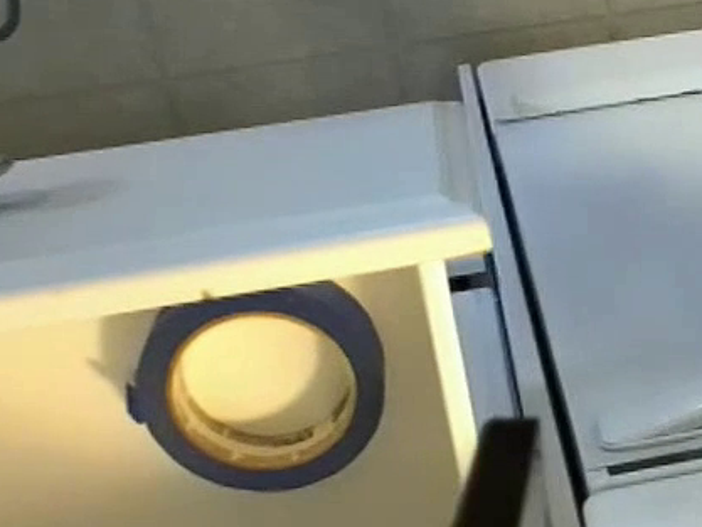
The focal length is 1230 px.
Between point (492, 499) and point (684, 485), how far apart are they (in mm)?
445

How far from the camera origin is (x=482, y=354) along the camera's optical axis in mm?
791

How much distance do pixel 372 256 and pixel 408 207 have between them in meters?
0.021

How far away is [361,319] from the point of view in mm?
568

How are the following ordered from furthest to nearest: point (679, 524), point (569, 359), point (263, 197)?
1. point (569, 359)
2. point (679, 524)
3. point (263, 197)

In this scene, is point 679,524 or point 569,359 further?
point 569,359

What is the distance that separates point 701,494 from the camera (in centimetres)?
54.3

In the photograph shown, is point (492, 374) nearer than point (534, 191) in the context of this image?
Yes

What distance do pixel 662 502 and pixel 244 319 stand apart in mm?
208

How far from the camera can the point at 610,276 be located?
2.483 ft

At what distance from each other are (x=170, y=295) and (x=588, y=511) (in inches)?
8.73

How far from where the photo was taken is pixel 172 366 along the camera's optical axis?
57.0cm

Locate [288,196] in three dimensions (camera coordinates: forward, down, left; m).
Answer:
(0.472, -0.024, 0.021)

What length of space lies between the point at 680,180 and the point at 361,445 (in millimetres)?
393

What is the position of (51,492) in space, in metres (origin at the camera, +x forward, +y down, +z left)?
(0.626, 0.108, 0.136)

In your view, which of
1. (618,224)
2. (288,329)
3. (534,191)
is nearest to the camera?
(288,329)

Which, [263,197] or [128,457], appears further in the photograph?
[128,457]

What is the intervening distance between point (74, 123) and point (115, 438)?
2.590ft

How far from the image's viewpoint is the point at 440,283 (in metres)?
0.502

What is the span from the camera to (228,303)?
0.555m

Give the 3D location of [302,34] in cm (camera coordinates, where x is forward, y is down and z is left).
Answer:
(130.2, -23.0, 4.4)

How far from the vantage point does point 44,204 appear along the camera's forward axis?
514mm

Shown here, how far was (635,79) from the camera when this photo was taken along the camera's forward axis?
3.592 ft
